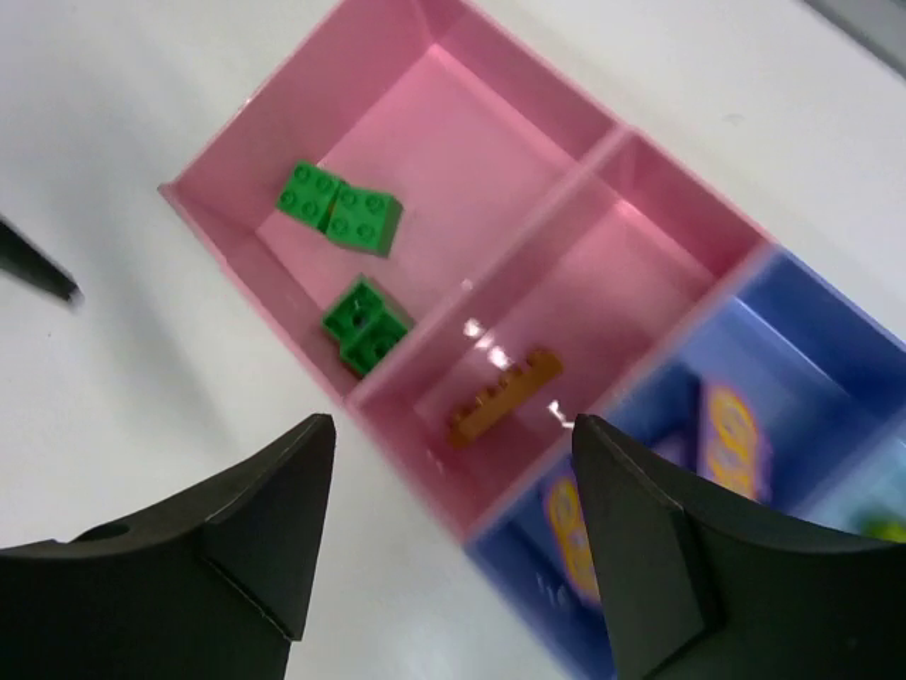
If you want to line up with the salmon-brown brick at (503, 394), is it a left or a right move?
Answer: Right.
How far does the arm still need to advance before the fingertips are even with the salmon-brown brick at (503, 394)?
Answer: About 7.0cm.
